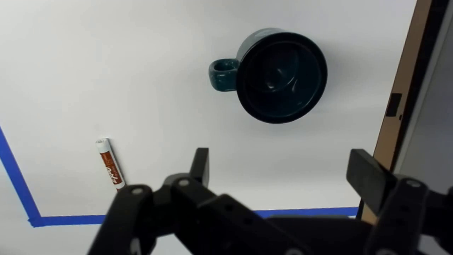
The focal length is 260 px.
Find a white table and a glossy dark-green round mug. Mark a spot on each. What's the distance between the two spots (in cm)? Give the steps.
White table: at (81, 78), depth ~ 37.0 cm
Glossy dark-green round mug: at (281, 78), depth ~ 34.5 cm
Offset in the image plane ~ 27.9 cm
Depth offset = 37.0 - 34.5 = 2.5 cm
Straight-line distance = sqrt(offset in the image plane**2 + depth offset**2) = sqrt(27.9**2 + 2.5**2) = 28.0 cm
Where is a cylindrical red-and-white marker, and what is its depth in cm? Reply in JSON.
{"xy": [111, 166], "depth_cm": 43.5}
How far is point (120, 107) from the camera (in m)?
0.39
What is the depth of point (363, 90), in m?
0.39
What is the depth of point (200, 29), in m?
0.34
